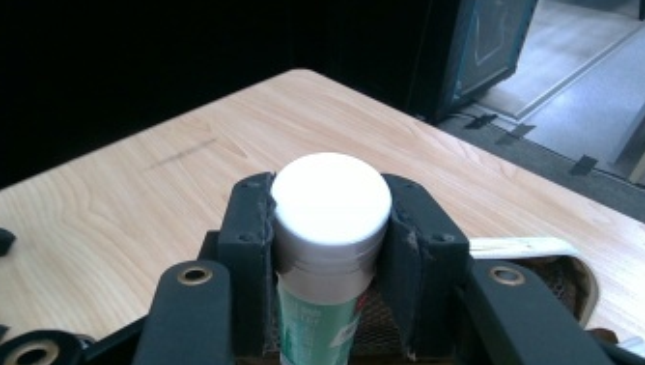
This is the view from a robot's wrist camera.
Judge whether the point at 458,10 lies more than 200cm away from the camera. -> no
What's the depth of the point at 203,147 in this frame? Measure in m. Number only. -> 0.459
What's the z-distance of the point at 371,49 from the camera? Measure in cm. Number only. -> 140.6
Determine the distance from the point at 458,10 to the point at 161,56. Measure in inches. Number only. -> 34.6
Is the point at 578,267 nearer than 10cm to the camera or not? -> no
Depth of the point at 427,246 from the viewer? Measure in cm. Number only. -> 7.5
